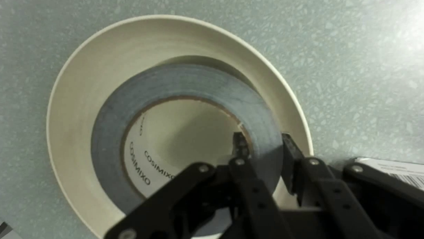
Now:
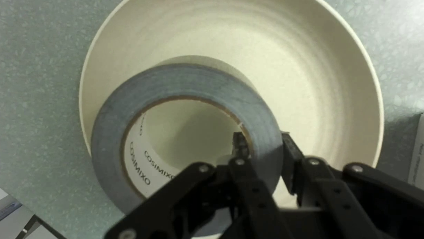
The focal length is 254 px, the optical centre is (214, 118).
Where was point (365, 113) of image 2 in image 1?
hidden
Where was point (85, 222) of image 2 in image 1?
[51, 232]
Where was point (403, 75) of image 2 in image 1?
[340, 123]
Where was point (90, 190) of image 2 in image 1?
[57, 203]
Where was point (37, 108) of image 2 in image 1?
[12, 122]
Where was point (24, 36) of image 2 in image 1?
[4, 56]
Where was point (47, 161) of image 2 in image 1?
[18, 172]
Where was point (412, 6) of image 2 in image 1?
[347, 64]
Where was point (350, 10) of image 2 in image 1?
[295, 61]
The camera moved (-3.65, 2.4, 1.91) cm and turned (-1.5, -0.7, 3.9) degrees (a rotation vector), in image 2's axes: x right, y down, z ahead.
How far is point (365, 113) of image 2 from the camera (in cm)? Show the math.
Same point in image 1: hidden, so can't triangulate
Estimated depth ≈ 18.9 cm
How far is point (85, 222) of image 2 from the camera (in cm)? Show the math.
Same point in image 1: (51, 232)
Lens distortion: small
Without the rotation = (51, 232) rotated by (1.5, 0.7, -3.9) degrees = (65, 234)
Shift in x = 65 − 85 = -20 px
Pixels from centre = 65 − 214 = -149 px
Depth = (focal length × move right − pixels from centre × move ahead) ÷ shift = (254 × (-3.65) − (-149) × 1.91) ÷ (-20) = (-927.1 − (-284.59)) ÷ (-20) = -642.51 ÷ (-20) = 32.1 cm
